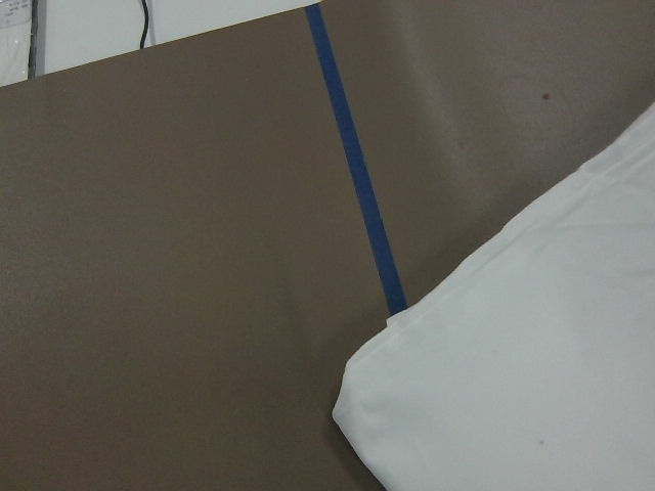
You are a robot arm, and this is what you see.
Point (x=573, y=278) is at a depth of 0.25 metres.
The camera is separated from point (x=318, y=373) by 0.25 metres.
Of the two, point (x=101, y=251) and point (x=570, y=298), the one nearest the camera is point (x=570, y=298).
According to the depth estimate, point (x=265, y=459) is 0.24 metres from the camera.
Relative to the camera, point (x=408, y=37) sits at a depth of 0.31 metres.
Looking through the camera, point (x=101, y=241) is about 0.29 metres away.
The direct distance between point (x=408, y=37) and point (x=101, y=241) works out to 0.23 metres.
